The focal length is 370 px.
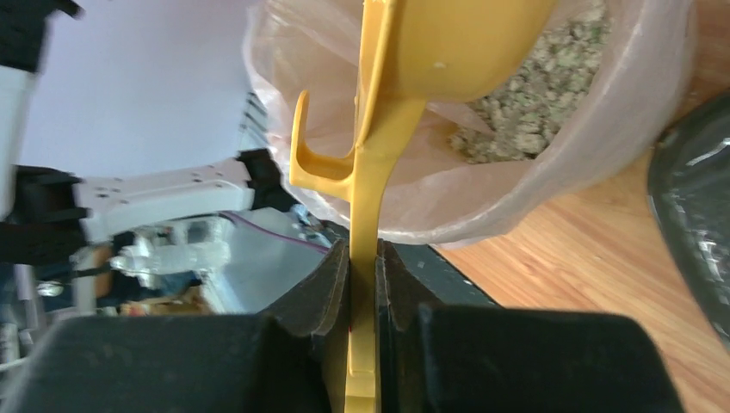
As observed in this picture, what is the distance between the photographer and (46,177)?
401 mm

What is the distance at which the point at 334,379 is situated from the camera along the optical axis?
8.3cm

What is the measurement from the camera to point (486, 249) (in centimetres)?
42.9

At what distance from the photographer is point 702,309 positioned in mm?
247

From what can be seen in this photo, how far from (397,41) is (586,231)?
1.146 feet

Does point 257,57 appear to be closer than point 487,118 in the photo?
Yes

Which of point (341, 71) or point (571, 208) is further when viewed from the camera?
point (571, 208)

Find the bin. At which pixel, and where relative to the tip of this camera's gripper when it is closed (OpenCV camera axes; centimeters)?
(551,163), offset (7.8, -3.3, -1.1)

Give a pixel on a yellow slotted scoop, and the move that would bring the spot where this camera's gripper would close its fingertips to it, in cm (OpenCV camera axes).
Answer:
[456, 43], offset (2.6, -5.2, -7.2)

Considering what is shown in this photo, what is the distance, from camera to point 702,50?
0.281 meters

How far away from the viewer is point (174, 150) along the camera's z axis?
0.770m

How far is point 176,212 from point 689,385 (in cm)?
55.8

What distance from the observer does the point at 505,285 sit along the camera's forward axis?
0.415 metres

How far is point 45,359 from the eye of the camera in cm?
3.2

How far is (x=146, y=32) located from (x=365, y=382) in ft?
2.342

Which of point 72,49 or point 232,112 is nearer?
point 72,49

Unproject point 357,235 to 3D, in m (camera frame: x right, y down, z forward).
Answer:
(-0.001, 0.009, 0.114)

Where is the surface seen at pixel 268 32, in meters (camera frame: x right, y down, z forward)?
(-0.069, -0.128, 0.273)

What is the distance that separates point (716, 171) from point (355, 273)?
253 millimetres
